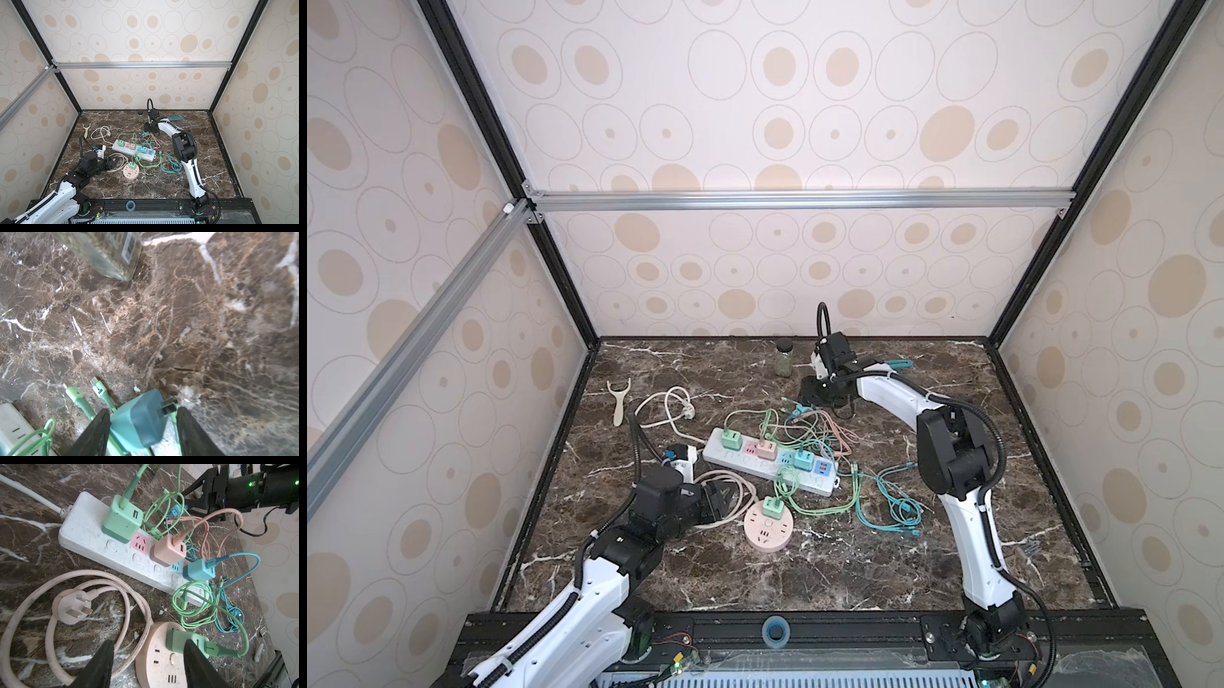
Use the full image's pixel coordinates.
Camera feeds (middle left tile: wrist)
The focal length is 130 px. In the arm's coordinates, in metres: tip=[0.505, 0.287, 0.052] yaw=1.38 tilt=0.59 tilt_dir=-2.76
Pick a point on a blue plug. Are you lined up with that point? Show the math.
Blue plug: at (139, 423)
Spot straight below the gripper: (142, 414)
Gap right in the image ≈ 0.000 m
Gap up in the image ≈ -0.002 m
Image right, in the arm's axes = (cos(yaw), sin(yaw)) = (cos(1.38), sin(1.38)) = (0.190, 0.982)
Image up, in the arm's axes = (-sin(yaw), cos(yaw)) = (-0.982, 0.190)
Move = gap right × image right + gap up × image up = 0.000 × (0.190, 0.982) + (-0.002) × (-0.982, 0.190) = (0.002, 0.000) m
Goal = tip + move = (0.505, 0.287) + (0.002, 0.000) = (0.507, 0.287) m
Length of the move = √(0.002² + 0.000²) = 0.002 m
Lined up (within 0.02 m)? 0.002 < 0.02, so yes
